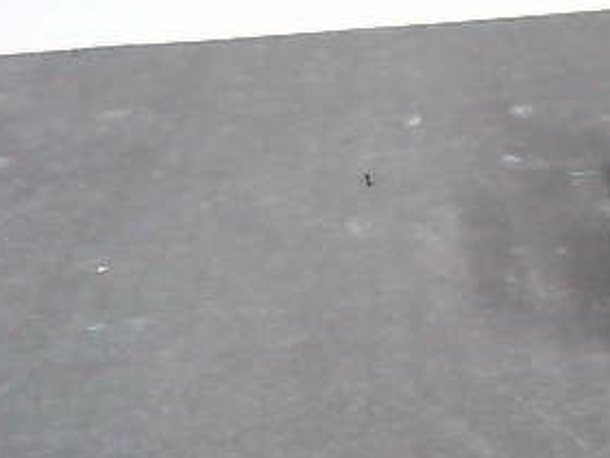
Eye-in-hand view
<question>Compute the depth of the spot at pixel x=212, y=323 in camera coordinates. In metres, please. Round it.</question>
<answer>It's 0.41 metres away.</answer>
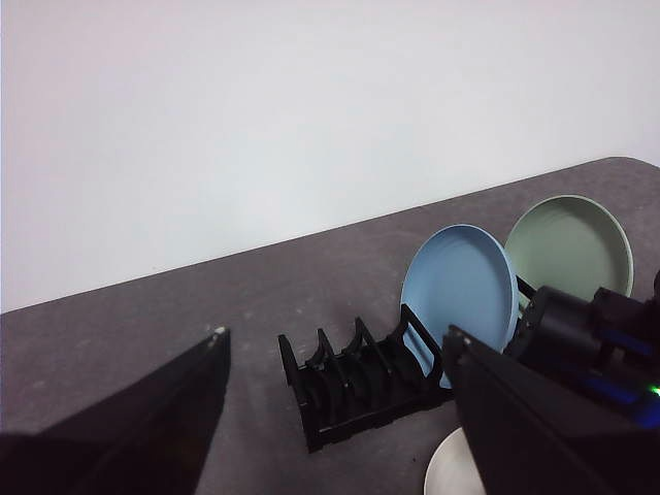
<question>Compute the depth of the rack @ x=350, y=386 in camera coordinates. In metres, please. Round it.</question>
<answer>It's 0.58 metres away.</answer>
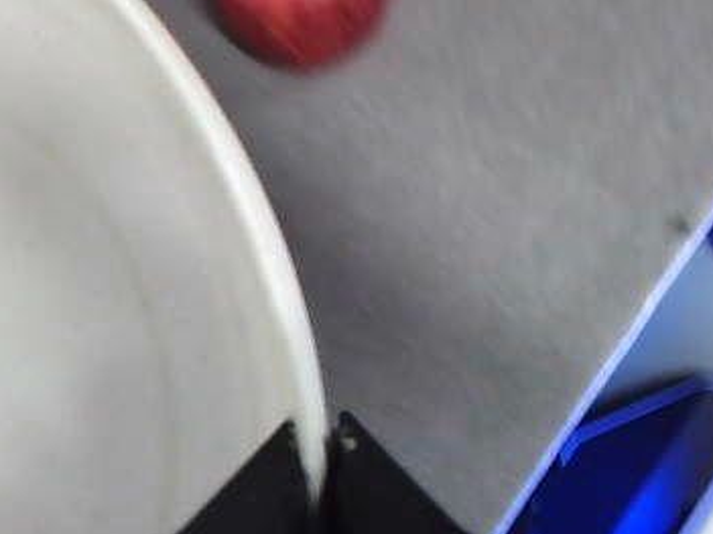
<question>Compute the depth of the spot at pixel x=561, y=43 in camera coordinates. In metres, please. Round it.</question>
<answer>It's 0.37 metres away.</answer>
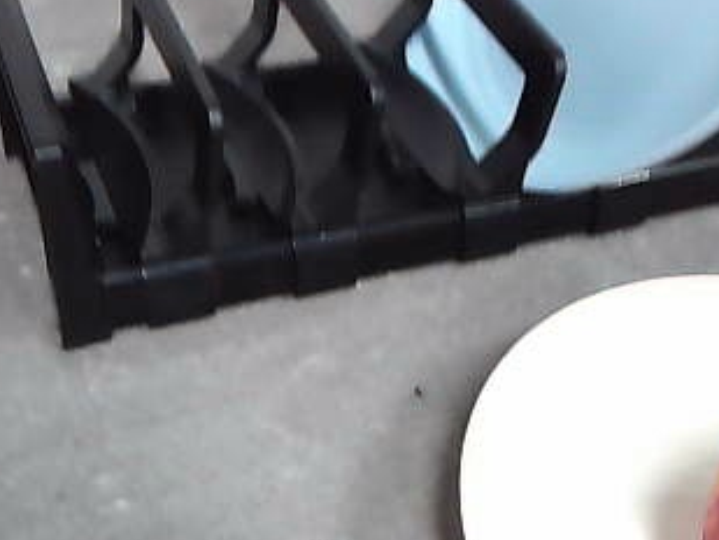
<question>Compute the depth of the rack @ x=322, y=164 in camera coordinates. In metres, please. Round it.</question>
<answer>It's 0.40 metres away.</answer>
